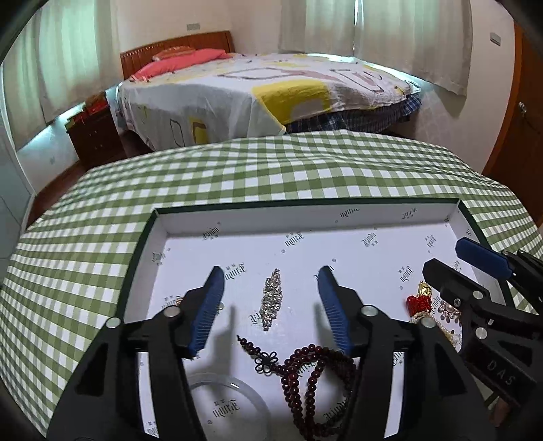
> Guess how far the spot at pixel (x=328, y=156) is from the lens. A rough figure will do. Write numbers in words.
Thirty centimetres.
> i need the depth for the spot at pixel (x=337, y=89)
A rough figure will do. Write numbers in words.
Forty-five centimetres.
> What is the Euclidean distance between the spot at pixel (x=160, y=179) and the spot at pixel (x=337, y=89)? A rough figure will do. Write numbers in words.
Forty-seven centimetres.
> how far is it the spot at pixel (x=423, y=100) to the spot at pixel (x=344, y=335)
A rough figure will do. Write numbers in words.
One hundred sixty-six centimetres.
